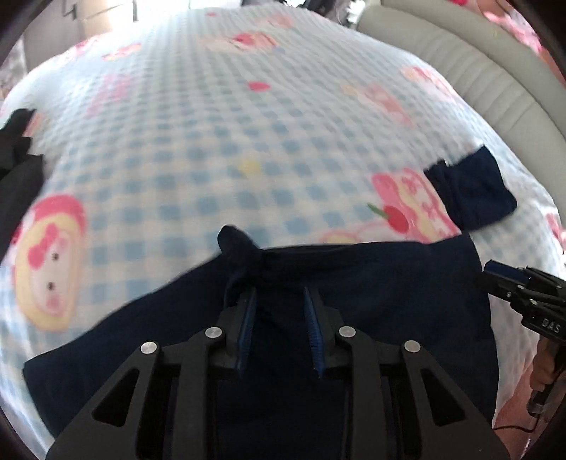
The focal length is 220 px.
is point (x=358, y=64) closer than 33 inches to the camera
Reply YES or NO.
YES

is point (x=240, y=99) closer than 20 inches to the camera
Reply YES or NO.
YES

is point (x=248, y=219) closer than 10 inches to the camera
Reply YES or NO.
YES

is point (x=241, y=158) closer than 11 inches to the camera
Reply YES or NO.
YES

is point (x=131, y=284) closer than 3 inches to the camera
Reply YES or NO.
NO

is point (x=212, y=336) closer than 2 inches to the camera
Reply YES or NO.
NO

